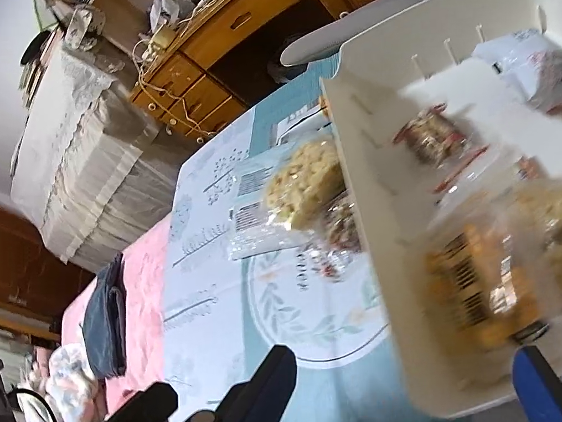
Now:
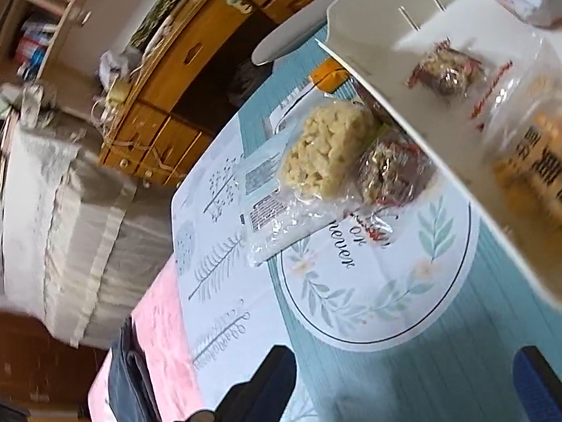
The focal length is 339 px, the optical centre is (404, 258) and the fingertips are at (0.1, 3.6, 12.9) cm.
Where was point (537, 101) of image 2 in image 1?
[474, 211]
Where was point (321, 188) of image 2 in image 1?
[291, 219]
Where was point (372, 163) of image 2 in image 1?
[338, 210]
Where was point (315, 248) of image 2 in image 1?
[282, 263]
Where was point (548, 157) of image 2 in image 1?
[467, 266]
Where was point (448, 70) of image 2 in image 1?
[430, 139]
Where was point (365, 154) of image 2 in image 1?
[337, 198]
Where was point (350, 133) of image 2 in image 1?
[328, 176]
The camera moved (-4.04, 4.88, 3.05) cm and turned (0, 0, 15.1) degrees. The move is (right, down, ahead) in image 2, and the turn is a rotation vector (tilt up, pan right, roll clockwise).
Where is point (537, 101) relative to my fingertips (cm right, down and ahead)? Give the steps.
Match in image 1: (474, 211)
Lens distortion: too large to triangulate
Depth by eye ≈ 15.5 cm
Right of the camera ≈ 7.0 cm
Down from the camera ≈ -8.3 cm
From the fingertips = (right, down, depth) - fingertips = (7.0, -8.3, 15.5) - (0.1, 3.6, 12.9) = (6.9, -11.9, 2.6) cm
Is that point where the fingertips would close? no
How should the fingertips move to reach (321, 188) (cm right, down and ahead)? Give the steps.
Match in image 1: (291, 219)
Lens distortion: small
Without the rotation = (291, 219) rotated by (0, 0, -15.1) degrees = (285, 250)
Shift in y = 250 - 188 = 62 px
Pixels from centre = 250 - 258 = -8 px
Depth = (focal length × move down - pixels from centre × move ahead) / shift = (339 × 4.88 - (-8) × 3.05) / 62 = (1654.32 - (-24.4)) / 62 = 1678.72 / 62 = 27.1 cm
Right of the camera ≈ -7.0 cm
Down from the camera ≈ -5.8 cm
From the fingertips = (right, down, depth) - fingertips = (-7.0, -5.8, 27.1) - (0.1, 3.6, 12.9) = (-7.1, -9.4, 14.2) cm
Is that point where the fingertips would close? no
